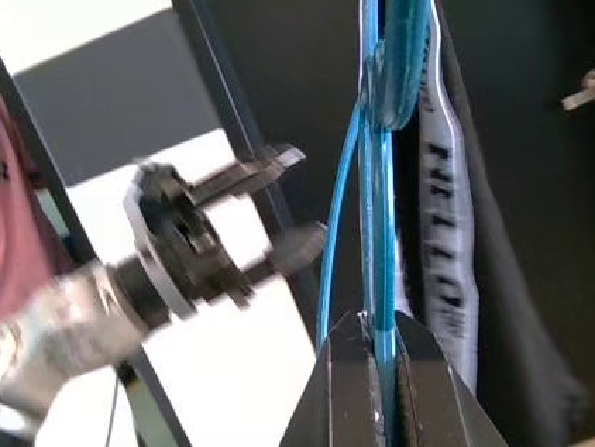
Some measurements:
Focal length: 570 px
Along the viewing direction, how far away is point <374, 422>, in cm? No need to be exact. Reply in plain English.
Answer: In this image, the depth of point <374, 422> is roughly 7 cm.
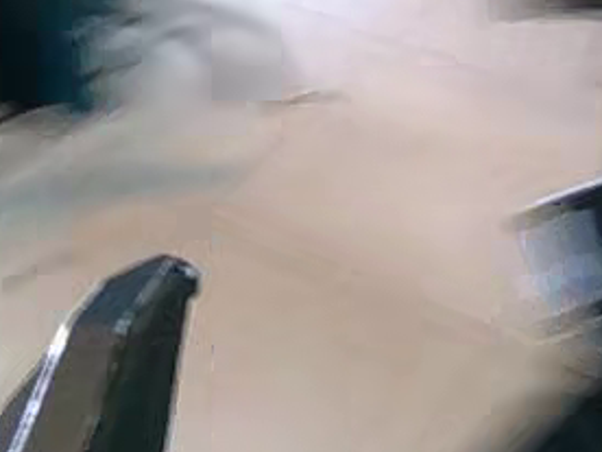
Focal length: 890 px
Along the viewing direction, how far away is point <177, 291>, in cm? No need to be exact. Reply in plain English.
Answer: In this image, the depth of point <177, 291> is roughly 10 cm.
